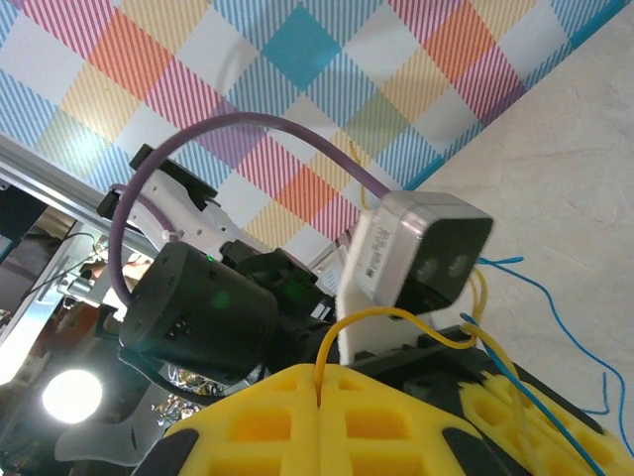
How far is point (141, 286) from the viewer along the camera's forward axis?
20.2 centimetres

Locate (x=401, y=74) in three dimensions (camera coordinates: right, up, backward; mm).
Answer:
(142, 261, -616)

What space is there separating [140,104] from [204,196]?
24.7 centimetres

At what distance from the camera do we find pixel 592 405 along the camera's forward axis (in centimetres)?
33.7

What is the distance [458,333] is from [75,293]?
81.3cm

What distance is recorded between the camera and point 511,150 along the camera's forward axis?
565 millimetres

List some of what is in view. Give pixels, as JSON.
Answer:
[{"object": "yellow cable", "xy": [398, 312]}]

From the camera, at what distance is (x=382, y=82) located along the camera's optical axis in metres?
0.620

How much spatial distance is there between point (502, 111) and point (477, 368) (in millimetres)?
653

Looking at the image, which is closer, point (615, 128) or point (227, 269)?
point (227, 269)

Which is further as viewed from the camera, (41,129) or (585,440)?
(41,129)

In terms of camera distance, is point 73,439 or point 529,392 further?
point 73,439

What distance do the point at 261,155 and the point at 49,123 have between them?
0.325m

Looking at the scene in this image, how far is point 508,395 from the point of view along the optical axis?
0.134 meters

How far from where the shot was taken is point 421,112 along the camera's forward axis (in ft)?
2.154

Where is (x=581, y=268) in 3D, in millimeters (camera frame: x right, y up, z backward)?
(283, -30, -404)

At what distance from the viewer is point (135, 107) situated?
59.3 cm

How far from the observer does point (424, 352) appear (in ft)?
0.497
